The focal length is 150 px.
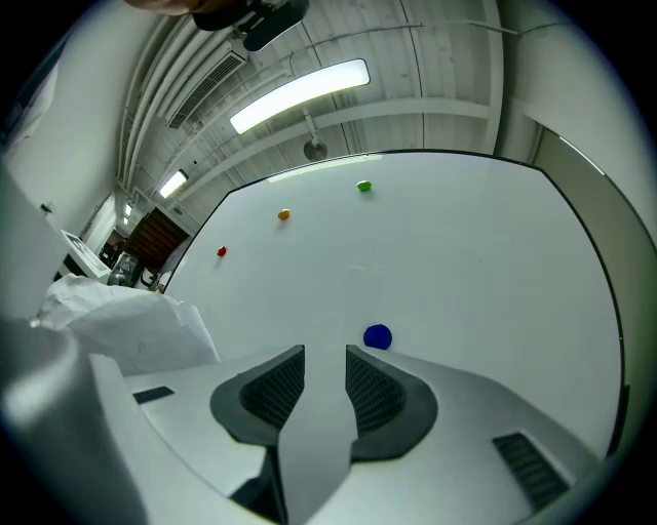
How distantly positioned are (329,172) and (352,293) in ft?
1.160

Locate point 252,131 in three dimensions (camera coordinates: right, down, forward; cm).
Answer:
(-81.3, -140.4, 126.7)

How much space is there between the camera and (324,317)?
0.183 m

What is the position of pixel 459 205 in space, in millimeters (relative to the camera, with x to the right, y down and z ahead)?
(225, -98, 210)

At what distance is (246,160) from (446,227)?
2183mm

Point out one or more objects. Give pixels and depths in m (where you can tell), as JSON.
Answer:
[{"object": "paper", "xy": [123, 313]}, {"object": "blue magnet", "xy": [378, 336], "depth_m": 0.147}]

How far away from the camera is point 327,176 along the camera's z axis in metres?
0.380

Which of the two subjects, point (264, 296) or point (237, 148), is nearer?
point (264, 296)

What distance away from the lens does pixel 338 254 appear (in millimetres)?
229

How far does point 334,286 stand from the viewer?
0.664 feet

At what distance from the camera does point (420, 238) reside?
0.201m

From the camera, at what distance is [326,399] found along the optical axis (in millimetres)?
134

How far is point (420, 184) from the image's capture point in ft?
0.871

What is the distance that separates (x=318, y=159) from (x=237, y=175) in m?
1.334

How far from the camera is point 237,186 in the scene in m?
1.908

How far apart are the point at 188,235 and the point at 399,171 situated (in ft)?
14.917

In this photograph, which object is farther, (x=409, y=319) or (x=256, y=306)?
(x=256, y=306)
